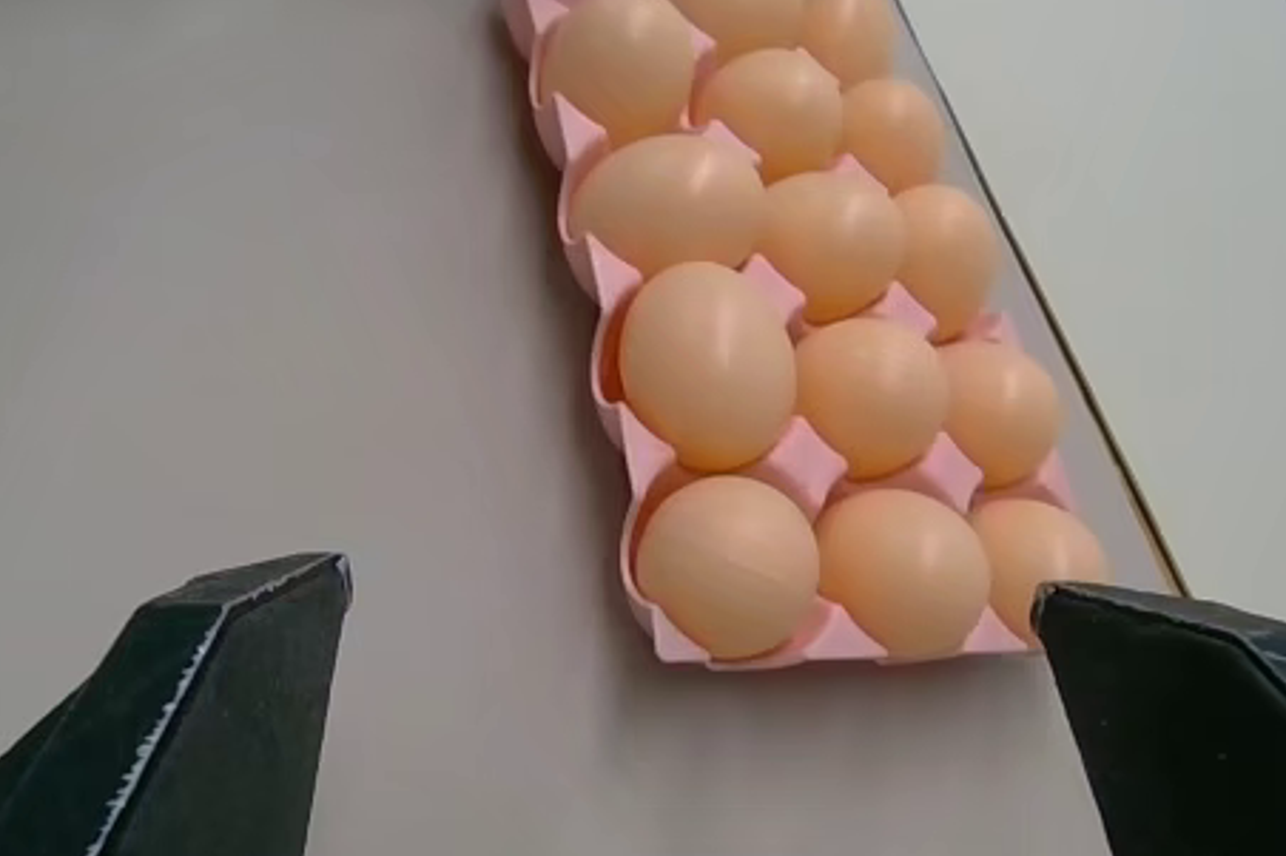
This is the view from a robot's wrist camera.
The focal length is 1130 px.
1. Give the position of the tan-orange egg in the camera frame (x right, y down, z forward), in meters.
0.020, 0.006, 0.220
